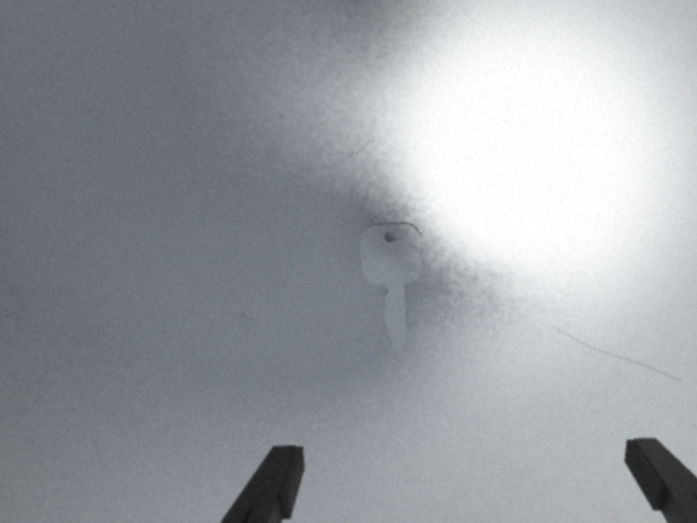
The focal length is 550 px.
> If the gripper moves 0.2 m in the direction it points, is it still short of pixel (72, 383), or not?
No
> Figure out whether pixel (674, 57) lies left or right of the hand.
Right
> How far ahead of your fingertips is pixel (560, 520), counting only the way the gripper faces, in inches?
3.6 in
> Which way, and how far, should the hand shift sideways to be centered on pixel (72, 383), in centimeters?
14.2 cm to the left
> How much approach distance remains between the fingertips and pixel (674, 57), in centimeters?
9.4 cm
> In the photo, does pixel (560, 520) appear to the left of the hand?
No
